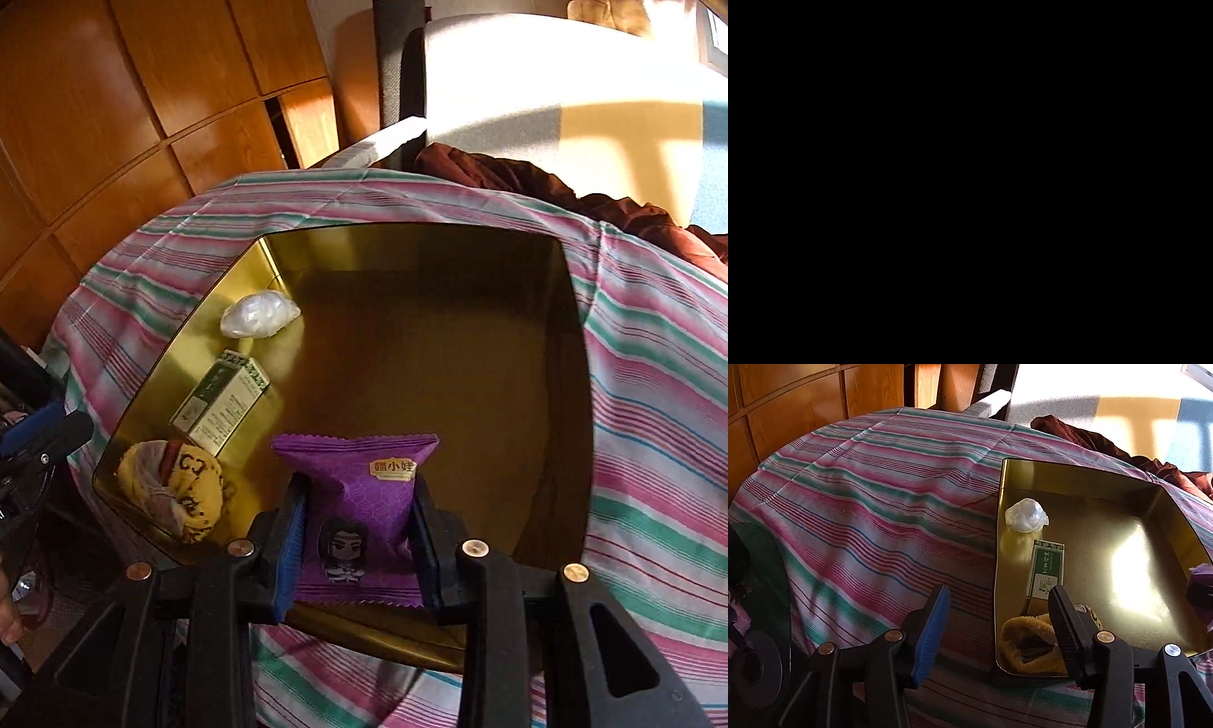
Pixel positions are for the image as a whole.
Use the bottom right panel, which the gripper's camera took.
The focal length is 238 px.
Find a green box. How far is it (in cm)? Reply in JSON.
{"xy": [1047, 568], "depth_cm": 20.7}
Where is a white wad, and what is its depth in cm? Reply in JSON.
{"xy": [1026, 514], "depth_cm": 25.0}
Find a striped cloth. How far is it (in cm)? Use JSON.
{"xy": [864, 489], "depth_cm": 31.0}
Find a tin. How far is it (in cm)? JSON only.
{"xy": [1081, 485], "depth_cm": 34.4}
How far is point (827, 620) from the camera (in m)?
0.167
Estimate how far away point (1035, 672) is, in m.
0.139
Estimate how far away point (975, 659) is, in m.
0.173
